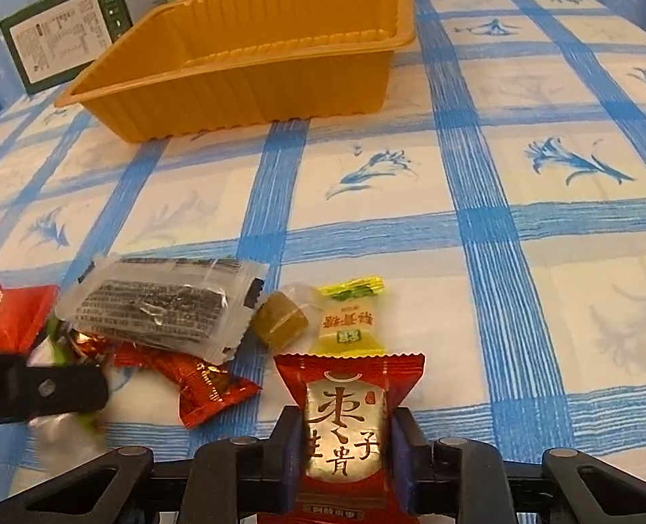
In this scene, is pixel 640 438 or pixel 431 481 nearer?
pixel 431 481

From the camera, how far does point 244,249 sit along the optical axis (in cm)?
27.2

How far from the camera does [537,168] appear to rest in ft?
0.890

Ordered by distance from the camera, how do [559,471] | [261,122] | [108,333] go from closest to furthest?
1. [559,471]
2. [108,333]
3. [261,122]

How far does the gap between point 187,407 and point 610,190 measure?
0.242 m

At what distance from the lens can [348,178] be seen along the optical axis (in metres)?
0.298

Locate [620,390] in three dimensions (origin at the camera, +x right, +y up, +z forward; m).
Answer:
(0.113, -0.048, 0.164)

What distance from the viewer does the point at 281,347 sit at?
0.692 ft

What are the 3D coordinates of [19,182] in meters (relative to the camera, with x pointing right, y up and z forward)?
(-0.292, 0.081, 0.418)

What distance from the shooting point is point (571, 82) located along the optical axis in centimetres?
33.9

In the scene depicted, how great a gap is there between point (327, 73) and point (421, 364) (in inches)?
8.82

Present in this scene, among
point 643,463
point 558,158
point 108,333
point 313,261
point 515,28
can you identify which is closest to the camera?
point 643,463

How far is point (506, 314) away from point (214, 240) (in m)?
0.165

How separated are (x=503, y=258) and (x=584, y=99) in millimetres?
184

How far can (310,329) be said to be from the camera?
0.695 feet

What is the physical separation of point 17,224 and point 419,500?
39.3 cm

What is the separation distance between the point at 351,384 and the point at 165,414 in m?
0.099

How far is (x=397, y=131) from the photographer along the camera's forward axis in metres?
0.328

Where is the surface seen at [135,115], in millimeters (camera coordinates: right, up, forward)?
(-148, 117, 368)

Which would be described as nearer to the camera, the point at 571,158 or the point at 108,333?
the point at 108,333

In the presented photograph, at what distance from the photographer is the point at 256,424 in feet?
0.628

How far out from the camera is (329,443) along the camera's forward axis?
5.09 inches
